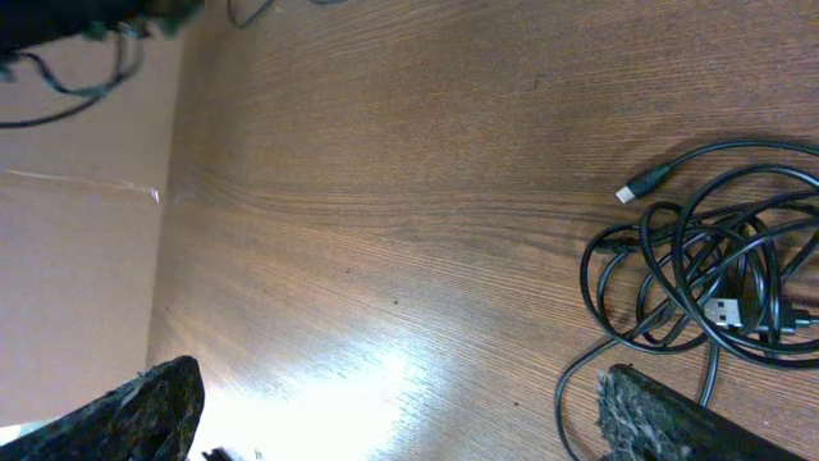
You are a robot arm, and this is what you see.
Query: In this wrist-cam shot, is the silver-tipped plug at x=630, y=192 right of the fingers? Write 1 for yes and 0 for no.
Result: 1
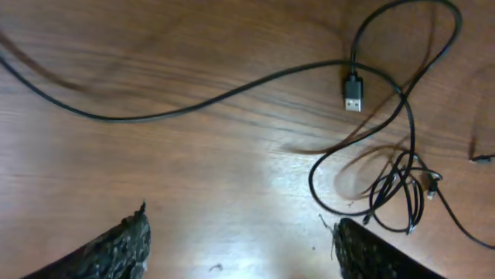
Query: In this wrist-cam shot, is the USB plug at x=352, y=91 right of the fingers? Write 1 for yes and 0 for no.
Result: 1
